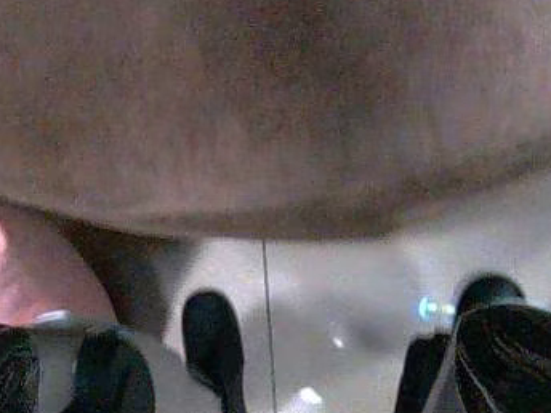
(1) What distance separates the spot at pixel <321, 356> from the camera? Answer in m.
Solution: 0.68 m
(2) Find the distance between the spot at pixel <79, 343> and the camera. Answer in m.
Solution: 0.40 m
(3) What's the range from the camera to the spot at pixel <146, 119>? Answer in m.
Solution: 0.36 m
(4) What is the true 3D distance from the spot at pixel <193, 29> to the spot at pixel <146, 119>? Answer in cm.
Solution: 5 cm
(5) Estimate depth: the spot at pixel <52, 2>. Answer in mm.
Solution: 382 mm
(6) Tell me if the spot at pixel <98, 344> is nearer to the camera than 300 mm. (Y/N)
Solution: N
